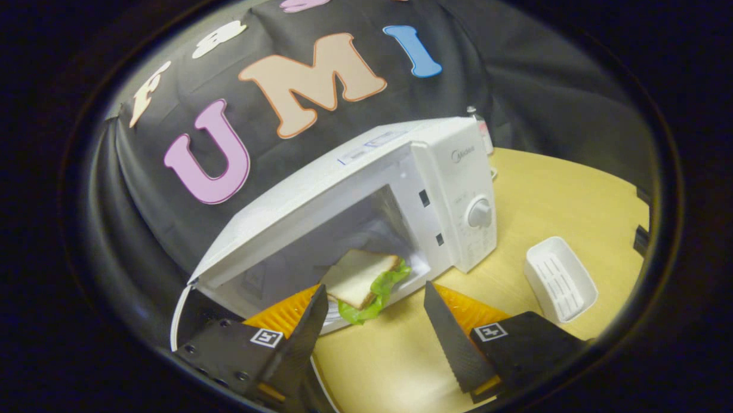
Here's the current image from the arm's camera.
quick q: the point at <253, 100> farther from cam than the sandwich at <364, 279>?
Yes.
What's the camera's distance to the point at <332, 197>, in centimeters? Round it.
17cm.
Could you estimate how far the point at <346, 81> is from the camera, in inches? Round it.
17in.
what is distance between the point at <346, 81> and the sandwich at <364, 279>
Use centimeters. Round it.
54cm.
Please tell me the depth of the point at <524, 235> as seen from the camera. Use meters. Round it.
0.26m.
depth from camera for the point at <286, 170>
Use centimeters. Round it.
48cm.
